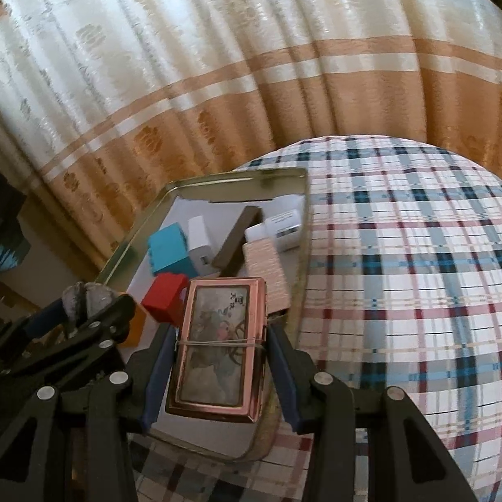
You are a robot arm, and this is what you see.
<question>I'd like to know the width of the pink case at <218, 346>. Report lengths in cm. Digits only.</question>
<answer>3.9</answer>
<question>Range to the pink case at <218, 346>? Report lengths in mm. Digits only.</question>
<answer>111</answer>
